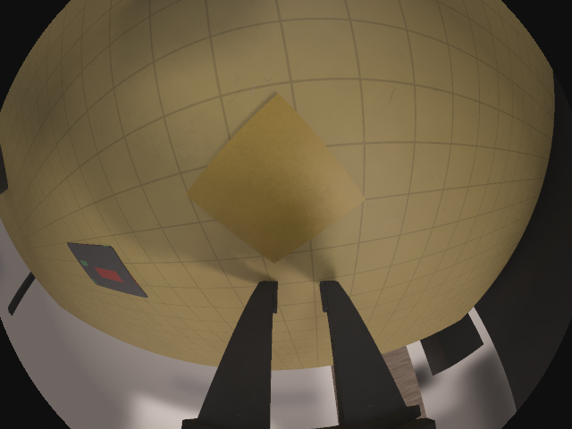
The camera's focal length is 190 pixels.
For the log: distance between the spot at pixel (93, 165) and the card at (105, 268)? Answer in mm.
89 millimetres.
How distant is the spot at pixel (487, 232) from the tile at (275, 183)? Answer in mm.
164 millimetres.
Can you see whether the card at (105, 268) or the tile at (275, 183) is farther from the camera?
The card.
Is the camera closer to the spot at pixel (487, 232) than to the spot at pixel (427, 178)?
No.
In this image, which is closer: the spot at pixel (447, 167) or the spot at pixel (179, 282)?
The spot at pixel (447, 167).
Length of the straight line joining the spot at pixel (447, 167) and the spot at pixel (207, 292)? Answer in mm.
145 millimetres.
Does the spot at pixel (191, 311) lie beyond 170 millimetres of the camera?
No.
